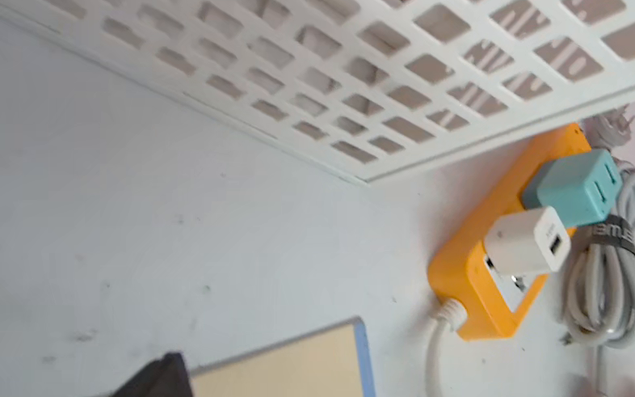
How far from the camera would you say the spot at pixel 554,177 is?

Estimated at 30.2 centimeters.

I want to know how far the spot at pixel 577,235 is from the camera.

I'd say 38.0 centimeters.

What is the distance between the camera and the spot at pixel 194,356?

24.4 centimeters from the camera.

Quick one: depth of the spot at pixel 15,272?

Depth: 21.9 centimeters.

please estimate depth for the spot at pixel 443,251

Its depth is about 30.7 centimeters.

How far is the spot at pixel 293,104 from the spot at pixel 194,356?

Roughly 9.9 centimeters in a straight line.

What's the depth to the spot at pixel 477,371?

It's roughly 31.6 centimeters from the lens.

